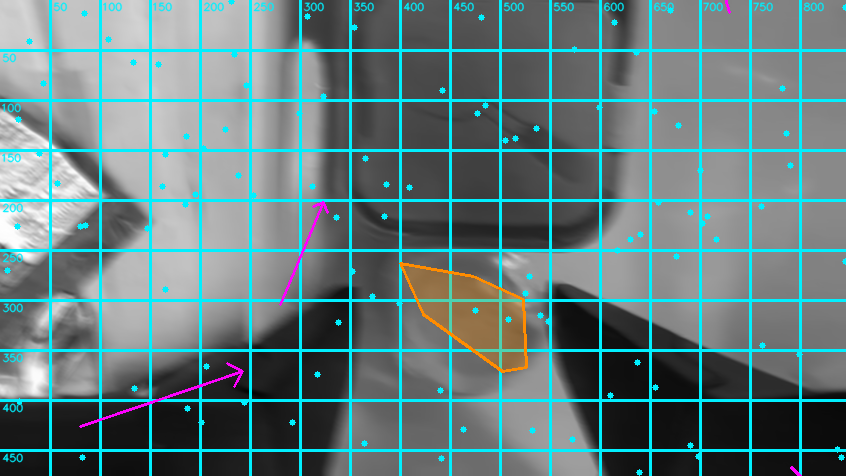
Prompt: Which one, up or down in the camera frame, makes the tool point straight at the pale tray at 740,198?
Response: up

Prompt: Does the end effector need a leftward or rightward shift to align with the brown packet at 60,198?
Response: left

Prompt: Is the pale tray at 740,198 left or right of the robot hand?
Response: right

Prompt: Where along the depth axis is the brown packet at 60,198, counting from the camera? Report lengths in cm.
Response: 15.7 centimetres

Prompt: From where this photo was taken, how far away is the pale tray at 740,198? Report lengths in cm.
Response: 14.8 centimetres

